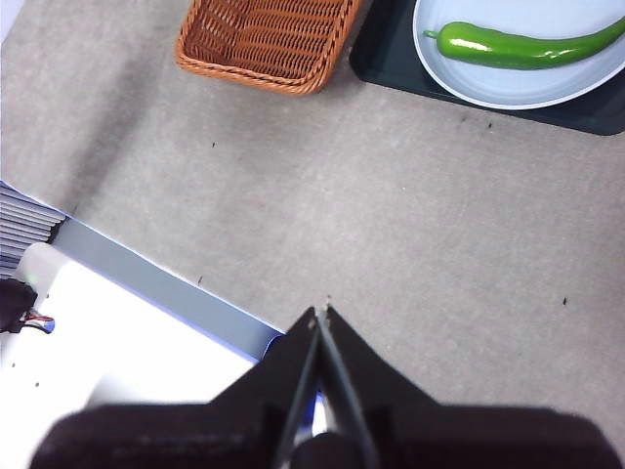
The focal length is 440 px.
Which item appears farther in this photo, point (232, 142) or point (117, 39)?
point (117, 39)

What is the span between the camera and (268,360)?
0.313 feet

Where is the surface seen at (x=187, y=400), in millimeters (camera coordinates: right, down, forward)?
(-138, 175, 462)

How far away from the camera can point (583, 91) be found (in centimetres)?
35.4

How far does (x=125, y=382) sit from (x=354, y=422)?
0.48 metres

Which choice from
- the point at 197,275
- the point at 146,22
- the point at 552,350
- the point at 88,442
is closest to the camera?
the point at 88,442

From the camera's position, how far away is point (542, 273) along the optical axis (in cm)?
36.2

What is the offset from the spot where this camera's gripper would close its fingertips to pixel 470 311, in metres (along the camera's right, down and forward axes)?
(0.126, 0.037, 0.251)

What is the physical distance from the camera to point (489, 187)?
39.2 centimetres

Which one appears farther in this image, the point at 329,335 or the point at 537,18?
the point at 537,18

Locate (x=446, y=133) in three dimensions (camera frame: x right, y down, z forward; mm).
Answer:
(120, -95, 418)

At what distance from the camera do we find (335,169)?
449mm

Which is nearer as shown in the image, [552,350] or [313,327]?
[313,327]

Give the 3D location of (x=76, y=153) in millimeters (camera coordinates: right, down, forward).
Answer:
(-325, -106, 591)

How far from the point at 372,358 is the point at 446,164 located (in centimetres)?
34.3

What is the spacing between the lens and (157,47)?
1.907 ft

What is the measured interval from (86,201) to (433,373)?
465mm

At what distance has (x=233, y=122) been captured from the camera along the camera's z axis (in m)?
0.51

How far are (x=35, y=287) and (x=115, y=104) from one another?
0.853 feet

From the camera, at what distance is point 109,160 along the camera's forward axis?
1.857ft

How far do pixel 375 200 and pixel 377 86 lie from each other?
0.12 metres

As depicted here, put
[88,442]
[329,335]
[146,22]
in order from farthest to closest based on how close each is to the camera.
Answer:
[146,22]
[329,335]
[88,442]

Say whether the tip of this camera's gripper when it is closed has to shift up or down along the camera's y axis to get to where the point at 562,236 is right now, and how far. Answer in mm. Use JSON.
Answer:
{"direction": "up", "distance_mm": 26}

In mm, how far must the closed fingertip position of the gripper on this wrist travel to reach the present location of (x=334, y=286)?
300

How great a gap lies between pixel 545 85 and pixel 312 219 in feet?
0.79

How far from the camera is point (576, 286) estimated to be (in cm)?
35.1

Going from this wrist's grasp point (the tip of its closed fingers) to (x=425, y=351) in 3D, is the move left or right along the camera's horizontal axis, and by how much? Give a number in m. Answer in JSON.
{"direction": "right", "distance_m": 0.089}
